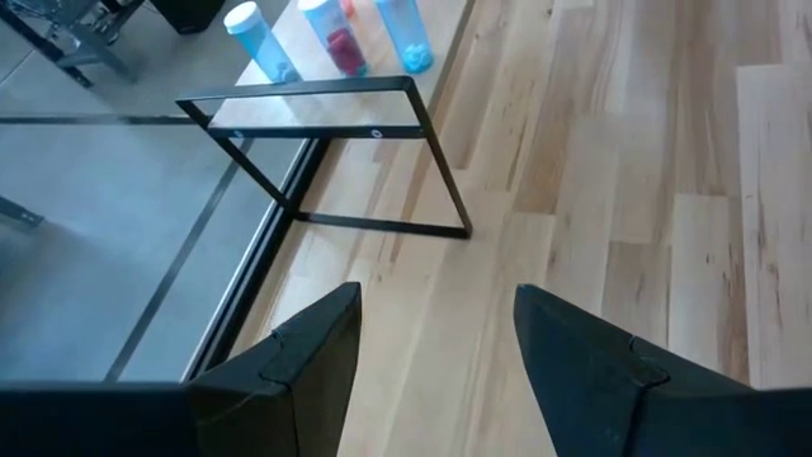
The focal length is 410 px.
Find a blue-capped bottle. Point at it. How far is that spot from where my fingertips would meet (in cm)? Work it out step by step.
Where the fingertips would meet: pixel (446, 303), depth ≈ 11.0 cm
Blue-capped bottle: pixel (404, 32), depth ≈ 26.3 cm
Ahead = object depth - fingertip depth = 26.3 - 11.0 = 15.3 cm
Right of the fingertips ≈ -1.3 cm
Down from the fingertips ≈ -14.7 cm
Distance = √(ahead² + right² + down²) = √(15.3² + (-1.3)² + (-14.7)²) = 21.3 cm
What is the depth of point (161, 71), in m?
2.805
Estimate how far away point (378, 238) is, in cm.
40.3
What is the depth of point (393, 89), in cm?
23.3
